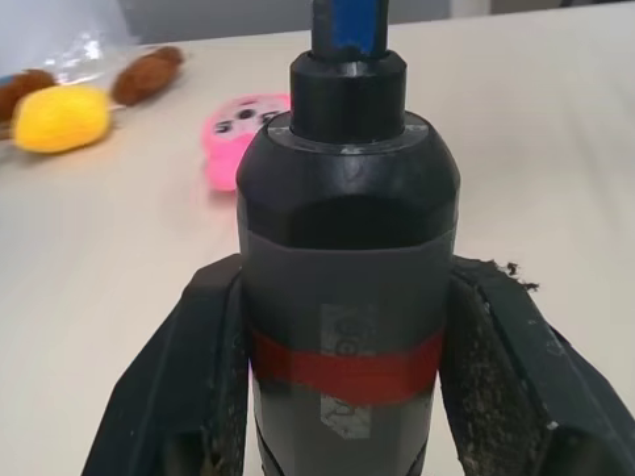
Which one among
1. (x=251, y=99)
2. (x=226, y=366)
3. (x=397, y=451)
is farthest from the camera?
(x=251, y=99)

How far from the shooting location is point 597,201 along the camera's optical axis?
1.088ft

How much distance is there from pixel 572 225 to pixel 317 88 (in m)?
0.293

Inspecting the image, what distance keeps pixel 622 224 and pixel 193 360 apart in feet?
1.041

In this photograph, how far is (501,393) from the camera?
2.65 inches

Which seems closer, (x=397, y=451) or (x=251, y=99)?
(x=397, y=451)

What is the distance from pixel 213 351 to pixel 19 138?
512 mm

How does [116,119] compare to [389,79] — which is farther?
[116,119]

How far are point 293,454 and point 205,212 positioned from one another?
316 mm

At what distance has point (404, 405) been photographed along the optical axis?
0.083m

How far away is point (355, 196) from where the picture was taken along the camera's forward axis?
0.067 m

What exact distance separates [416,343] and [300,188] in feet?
0.095

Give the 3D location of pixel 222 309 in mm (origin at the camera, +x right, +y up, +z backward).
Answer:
(-14, -10, -75)

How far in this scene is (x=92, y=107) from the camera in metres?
0.504

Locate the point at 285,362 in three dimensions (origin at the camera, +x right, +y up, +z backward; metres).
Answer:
(-0.005, -0.019, -0.080)

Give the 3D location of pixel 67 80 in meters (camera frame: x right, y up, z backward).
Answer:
(-0.321, 0.202, -0.645)

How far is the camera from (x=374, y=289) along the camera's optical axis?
7.1 cm

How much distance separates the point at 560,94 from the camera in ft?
1.453

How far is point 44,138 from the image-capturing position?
48.7 cm

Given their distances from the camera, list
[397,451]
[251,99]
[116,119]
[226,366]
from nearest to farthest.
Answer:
[226,366], [397,451], [251,99], [116,119]

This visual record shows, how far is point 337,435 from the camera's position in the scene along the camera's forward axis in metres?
0.084

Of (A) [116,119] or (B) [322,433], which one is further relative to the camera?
(A) [116,119]

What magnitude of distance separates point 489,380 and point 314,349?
0.024 meters
